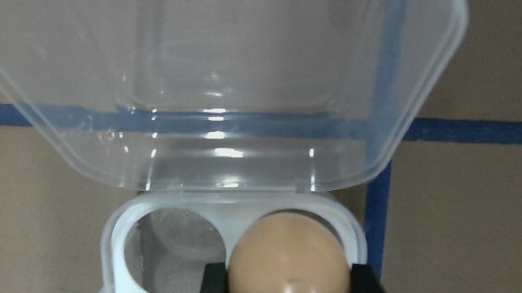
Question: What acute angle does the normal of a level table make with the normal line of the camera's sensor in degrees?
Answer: 10

